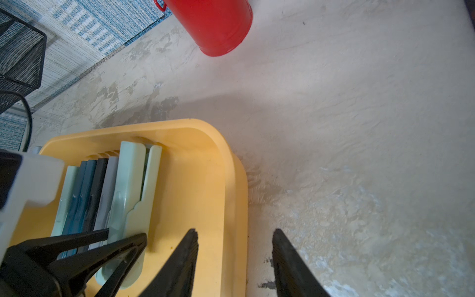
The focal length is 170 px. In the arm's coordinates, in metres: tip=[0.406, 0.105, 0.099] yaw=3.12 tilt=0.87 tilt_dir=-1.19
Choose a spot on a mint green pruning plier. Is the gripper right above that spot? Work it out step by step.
Mint green pruning plier: at (144, 205)
Spot straight below the gripper: (270, 227)
Offset right in the image ≈ -0.141 m
Offset up in the image ≈ 0.019 m
Image right, in the arm's axes = (cos(yaw), sin(yaw)) = (cos(3.12), sin(3.12)) = (-1.000, 0.022)
Image up, in the arm's axes = (-sin(yaw), cos(yaw)) = (-0.022, -1.000)
Move = offset right × image right + offset up × image up = -0.141 × (-1.000, 0.022) + 0.019 × (-0.022, -1.000) = (0.141, -0.022) m
New position = tip + move = (0.406, 0.105) + (0.141, -0.022) = (0.547, 0.083) m
Length of the move = √(0.141² + (-0.022)²) = 0.143 m
Lined up (within 0.02 m)? 0.143 ≥ 0.02, so no
